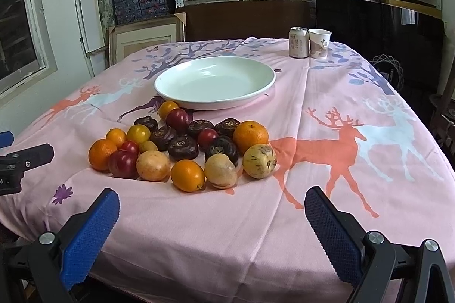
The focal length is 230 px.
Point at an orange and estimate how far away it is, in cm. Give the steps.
Location: (250, 134)
Edge pixels: (234, 141), (265, 128)
Apparent size = √((265 − 234)² + (141 − 128)²) = 34 px
Actual size ≈ 4.5 cm
Depth = focal length × actual size / apparent size = 230 × 4.5 / 34 = 30.4 cm
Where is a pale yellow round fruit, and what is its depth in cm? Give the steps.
Location: (221, 172)
Edge pixels: (211, 156), (229, 187)
Apparent size = √((229 − 211)² + (187 − 156)²) = 36 px
Actual size ≈ 4.1 cm
Depth = focal length × actual size / apparent size = 230 × 4.1 / 36 = 26.2 cm
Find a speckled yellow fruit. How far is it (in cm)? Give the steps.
Location: (260, 157)
Edge pixels: (259, 144), (259, 178)
Apparent size = 178 − 144 = 34 px
Actual size ≈ 4.0 cm
Depth = focal length × actual size / apparent size = 230 × 4.0 / 34 = 27.1 cm
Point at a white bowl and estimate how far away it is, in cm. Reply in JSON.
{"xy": [221, 81], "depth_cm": 51.7}
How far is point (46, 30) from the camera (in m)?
1.12
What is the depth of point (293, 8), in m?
1.23
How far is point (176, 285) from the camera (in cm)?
18.2
